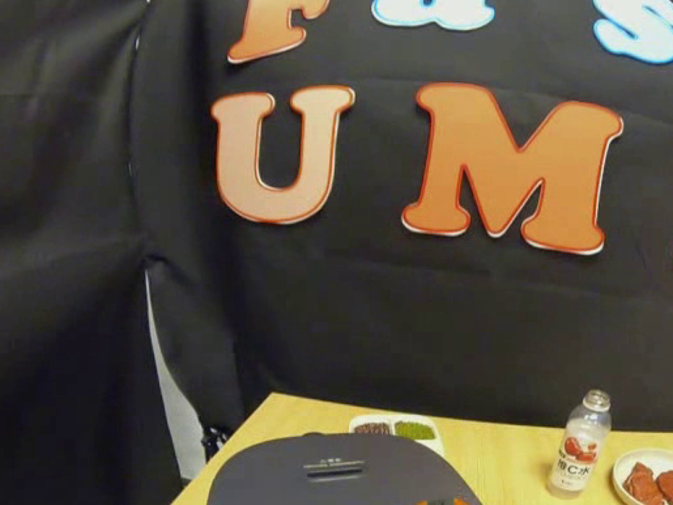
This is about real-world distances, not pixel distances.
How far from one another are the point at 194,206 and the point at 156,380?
50.7 cm

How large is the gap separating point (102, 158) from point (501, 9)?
882mm

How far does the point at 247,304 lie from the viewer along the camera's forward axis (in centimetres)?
93.0

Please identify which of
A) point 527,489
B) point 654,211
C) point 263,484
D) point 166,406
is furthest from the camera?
point 166,406

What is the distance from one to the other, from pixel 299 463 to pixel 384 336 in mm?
512

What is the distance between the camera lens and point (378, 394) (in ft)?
2.676

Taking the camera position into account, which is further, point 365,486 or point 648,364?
point 648,364

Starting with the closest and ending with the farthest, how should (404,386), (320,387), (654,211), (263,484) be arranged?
1. (263,484)
2. (654,211)
3. (404,386)
4. (320,387)

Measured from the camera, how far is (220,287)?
0.988 meters

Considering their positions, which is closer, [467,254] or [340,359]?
[467,254]

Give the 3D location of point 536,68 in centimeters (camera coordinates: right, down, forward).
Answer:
(32.7, -39.5, 62.7)

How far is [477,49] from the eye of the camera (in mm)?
656

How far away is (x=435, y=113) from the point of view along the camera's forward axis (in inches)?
27.04

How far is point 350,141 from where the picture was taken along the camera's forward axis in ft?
2.464

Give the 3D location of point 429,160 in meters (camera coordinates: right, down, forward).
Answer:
(0.153, -0.186, 0.703)

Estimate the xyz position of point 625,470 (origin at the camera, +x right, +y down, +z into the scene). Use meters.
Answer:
(0.454, 0.388, 0.463)

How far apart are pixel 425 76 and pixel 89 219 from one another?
0.736 meters

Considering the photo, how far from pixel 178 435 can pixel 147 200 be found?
0.723 meters

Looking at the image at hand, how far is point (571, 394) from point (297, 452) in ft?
2.042

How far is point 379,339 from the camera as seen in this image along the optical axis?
795 millimetres

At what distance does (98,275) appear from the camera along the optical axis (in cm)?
80.2

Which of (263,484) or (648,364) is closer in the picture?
(263,484)

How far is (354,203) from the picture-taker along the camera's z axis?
0.767m
